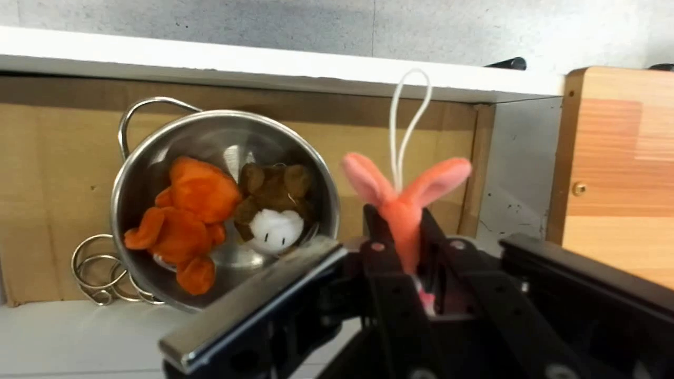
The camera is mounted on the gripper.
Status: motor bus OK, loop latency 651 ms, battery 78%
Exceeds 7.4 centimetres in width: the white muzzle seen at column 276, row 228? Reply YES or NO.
NO
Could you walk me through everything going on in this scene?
A black gripper holds a pink plush toy with long ears and a white loop of cord. Beside it, a shiny metal bowl-like pot with wire handles holds an orange plush and a brown plush with a white muzzle. The pot sits on a brown cardboard-like surface inside a white frame, with a wooden panel off to the right.
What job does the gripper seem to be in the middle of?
Moving plush toys into or out of a pot
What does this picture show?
It shows a gripper holding a pink plush toy next to a metal pot that contains an orange plush and a brown one.
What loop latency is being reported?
651 ms
